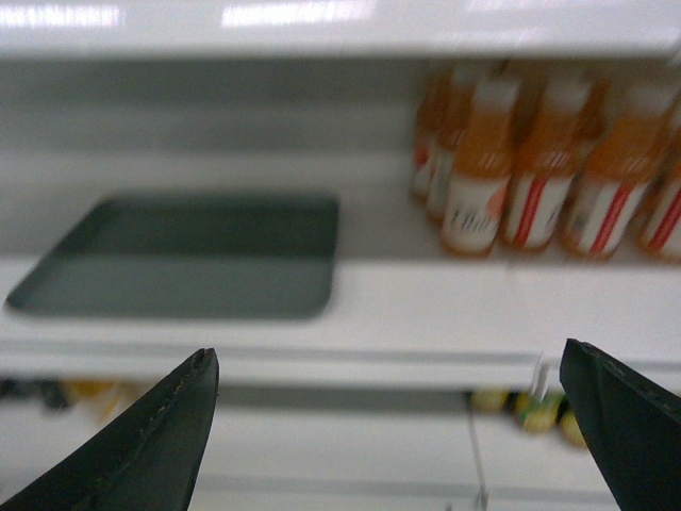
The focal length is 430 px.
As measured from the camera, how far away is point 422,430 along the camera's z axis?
0.636 metres

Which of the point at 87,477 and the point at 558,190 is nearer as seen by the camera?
the point at 87,477

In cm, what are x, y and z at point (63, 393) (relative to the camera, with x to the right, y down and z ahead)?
(-43.8, 19.8, 65.5)

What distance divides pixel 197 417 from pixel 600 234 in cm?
49.5

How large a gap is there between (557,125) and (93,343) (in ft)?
1.664

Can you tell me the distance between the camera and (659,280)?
473 millimetres

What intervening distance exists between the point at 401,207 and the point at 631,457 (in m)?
0.530

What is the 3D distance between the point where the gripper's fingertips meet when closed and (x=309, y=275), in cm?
37.9

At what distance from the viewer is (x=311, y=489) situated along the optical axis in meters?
0.584

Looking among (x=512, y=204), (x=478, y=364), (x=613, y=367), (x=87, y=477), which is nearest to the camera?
(x=87, y=477)

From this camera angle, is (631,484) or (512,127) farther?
(512,127)

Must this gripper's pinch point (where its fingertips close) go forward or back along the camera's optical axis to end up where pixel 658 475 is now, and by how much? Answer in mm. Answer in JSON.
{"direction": "back", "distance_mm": 27}

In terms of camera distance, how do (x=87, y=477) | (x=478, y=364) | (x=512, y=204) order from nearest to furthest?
(x=87, y=477), (x=478, y=364), (x=512, y=204)

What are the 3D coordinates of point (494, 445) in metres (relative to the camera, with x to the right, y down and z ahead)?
(0.208, 0.260, 0.614)

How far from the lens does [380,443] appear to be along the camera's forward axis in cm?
62.4

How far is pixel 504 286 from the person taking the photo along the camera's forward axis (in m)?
0.470

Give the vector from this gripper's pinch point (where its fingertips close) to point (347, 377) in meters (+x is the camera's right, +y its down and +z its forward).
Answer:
(-0.010, 0.082, 0.297)

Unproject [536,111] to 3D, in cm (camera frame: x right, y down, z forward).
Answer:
(19.6, -16.0, 44.6)

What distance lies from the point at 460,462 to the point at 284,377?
340 millimetres

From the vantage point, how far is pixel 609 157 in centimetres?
43.8

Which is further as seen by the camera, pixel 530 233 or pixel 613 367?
pixel 530 233

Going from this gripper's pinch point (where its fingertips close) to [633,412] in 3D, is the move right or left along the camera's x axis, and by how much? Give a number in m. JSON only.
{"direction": "right", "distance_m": 0.043}

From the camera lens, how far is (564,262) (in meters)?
0.500

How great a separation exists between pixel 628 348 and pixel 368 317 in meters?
0.245

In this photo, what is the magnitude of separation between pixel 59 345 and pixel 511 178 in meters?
0.493

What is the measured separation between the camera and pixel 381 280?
0.478 meters

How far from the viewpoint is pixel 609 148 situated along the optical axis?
0.438 m
